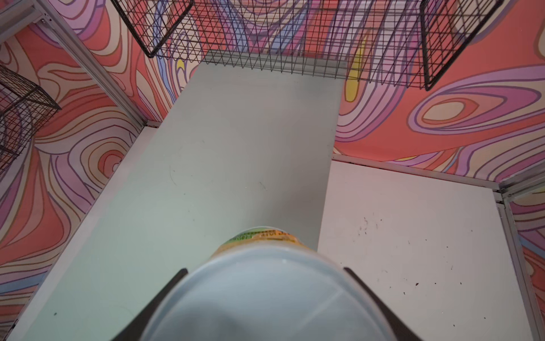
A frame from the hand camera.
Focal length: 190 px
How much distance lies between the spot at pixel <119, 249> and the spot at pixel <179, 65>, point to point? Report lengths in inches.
19

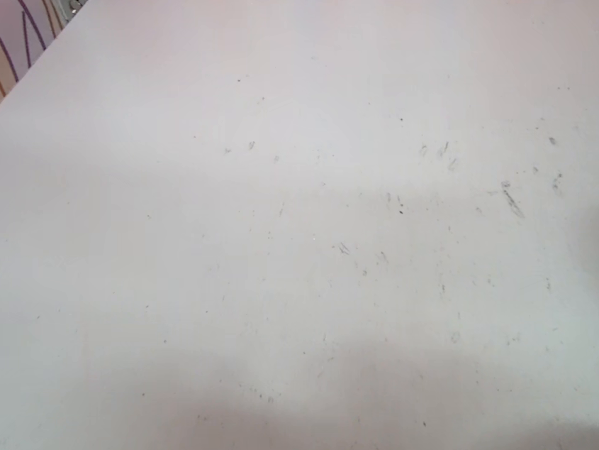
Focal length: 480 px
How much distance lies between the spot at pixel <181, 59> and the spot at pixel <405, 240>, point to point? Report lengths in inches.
8

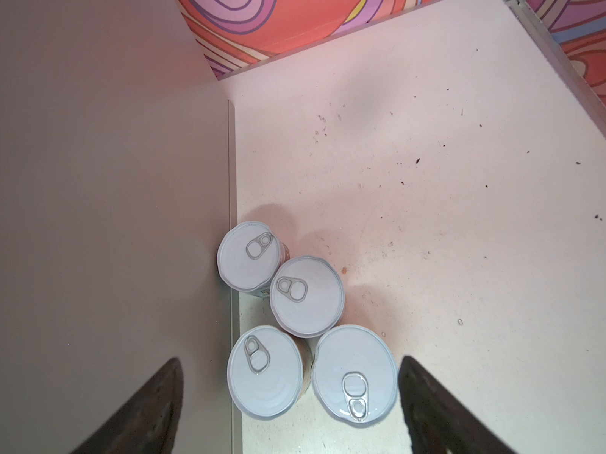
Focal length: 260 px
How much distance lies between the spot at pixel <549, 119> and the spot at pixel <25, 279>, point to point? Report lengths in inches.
20

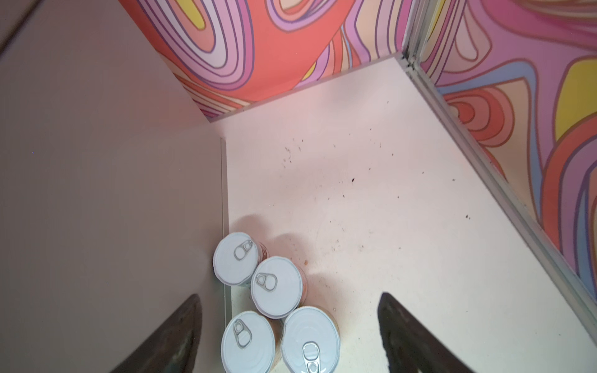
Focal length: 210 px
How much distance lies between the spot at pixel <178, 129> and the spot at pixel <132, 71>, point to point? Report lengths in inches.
4

